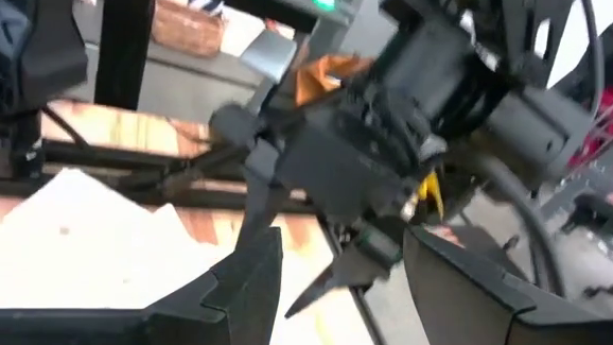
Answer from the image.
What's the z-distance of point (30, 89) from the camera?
I'd estimate 0.254 meters.
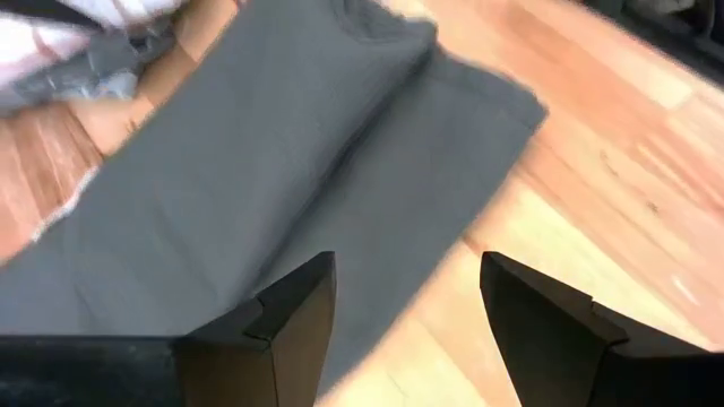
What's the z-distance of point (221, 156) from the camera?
I'd estimate 0.231 meters.
